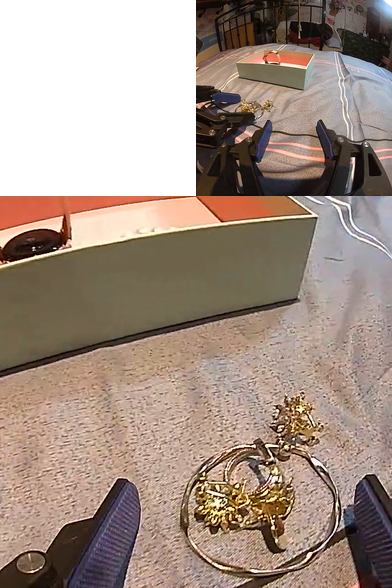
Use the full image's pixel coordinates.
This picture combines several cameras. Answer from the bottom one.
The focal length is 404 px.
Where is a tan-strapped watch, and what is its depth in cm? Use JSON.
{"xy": [27, 224], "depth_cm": 23.7}
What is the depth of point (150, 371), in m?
0.162
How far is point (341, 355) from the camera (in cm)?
18.1
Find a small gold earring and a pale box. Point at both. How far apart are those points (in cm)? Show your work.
Small gold earring: at (296, 419), depth: about 15.5 cm
Pale box: at (92, 290), depth: about 14.8 cm
Gap in the image plane: about 9.5 cm
Depth gap = 15.5 - 14.8 = 0.7 cm
Total distance = sqrt(gap in the image plane^2 + depth gap^2) = sqrt(9.5^2 + 0.7^2) = 9.5 cm
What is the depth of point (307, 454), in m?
0.145
